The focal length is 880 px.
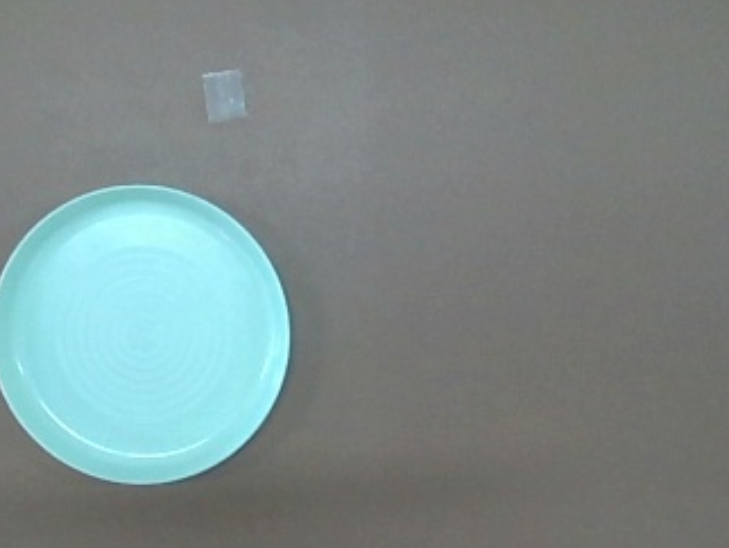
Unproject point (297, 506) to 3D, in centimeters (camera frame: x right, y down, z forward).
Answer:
(-4.3, 14.9, 55.2)

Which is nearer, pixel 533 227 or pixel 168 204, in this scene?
pixel 168 204

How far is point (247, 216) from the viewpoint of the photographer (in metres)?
0.55

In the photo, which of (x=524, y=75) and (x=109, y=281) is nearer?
(x=109, y=281)

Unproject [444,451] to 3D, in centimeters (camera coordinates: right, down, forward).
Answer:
(5.1, 11.4, 56.4)

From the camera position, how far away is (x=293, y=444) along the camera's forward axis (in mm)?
552

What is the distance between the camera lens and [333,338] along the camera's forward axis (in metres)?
0.56

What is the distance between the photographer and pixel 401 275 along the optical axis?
561 millimetres

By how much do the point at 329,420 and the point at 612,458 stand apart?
18.4cm

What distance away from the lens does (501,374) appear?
56.9 cm

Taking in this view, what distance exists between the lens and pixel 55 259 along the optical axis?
1.739 feet

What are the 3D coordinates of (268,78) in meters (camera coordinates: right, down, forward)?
(-0.060, -0.119, 0.550)

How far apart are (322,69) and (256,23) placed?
48 millimetres

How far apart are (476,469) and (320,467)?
0.329 ft

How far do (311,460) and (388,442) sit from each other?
5.0 centimetres

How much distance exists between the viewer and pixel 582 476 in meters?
0.58

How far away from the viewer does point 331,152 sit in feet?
1.82

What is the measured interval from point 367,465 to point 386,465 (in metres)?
0.01

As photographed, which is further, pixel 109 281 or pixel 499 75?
pixel 499 75

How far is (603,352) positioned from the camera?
57.7 cm

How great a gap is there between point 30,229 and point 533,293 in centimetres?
31.7
